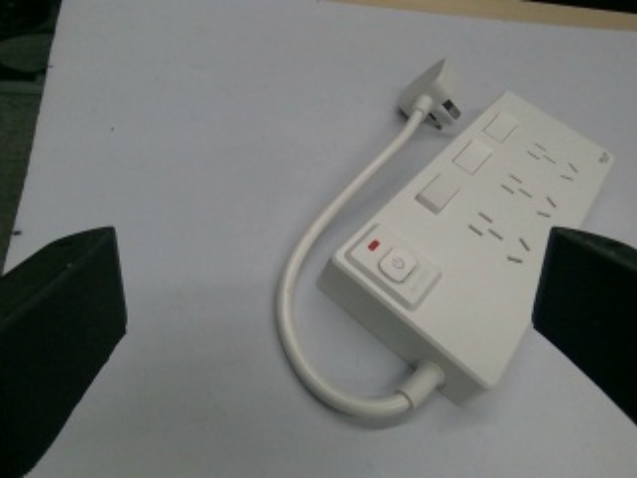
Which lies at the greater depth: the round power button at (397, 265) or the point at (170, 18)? the point at (170, 18)
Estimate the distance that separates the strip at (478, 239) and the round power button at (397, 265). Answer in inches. 2.1 inches
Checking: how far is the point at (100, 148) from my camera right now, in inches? 9.0 inches
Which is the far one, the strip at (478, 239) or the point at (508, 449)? the strip at (478, 239)
